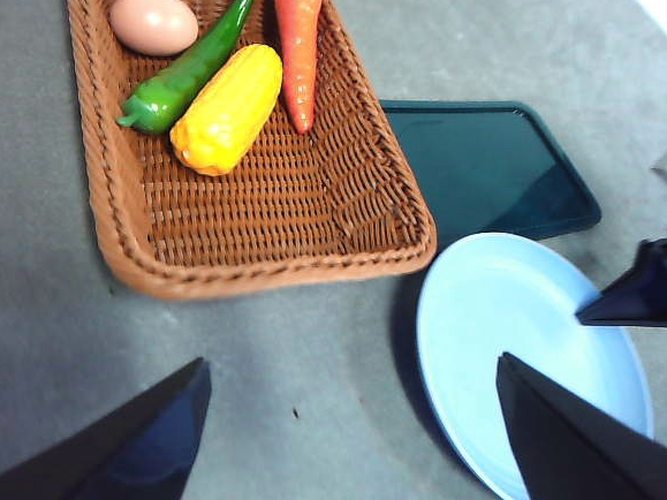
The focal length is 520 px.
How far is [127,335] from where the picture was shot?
29.5 centimetres

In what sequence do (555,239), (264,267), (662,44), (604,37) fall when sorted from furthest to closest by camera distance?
(662,44), (604,37), (555,239), (264,267)

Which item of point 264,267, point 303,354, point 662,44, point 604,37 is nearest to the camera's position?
point 264,267

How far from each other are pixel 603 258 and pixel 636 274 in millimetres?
118

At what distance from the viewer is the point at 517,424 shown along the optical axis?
0.107 meters

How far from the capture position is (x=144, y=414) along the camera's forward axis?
0.095m

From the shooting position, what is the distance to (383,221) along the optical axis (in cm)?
35.3

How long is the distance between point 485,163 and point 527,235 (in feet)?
0.278

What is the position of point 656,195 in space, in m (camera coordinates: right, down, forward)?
(0.376, -0.064, 0.598)

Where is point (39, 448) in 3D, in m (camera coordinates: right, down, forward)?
(-0.137, 0.093, 0.253)

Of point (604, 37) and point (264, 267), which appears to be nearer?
point (264, 267)

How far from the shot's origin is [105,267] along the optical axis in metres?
0.310

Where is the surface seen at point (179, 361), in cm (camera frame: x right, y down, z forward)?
(-8.6, 6.2, 29.8)

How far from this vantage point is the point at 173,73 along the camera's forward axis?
0.348 meters

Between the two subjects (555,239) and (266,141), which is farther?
(555,239)

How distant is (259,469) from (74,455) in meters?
0.219

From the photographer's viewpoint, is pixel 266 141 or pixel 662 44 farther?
pixel 662 44

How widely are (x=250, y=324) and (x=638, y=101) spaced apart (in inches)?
26.32

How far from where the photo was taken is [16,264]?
0.292 metres

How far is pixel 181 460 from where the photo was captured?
0.355 feet

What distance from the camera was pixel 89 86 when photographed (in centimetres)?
29.3

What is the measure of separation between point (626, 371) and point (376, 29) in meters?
0.405

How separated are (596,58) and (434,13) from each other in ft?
0.919
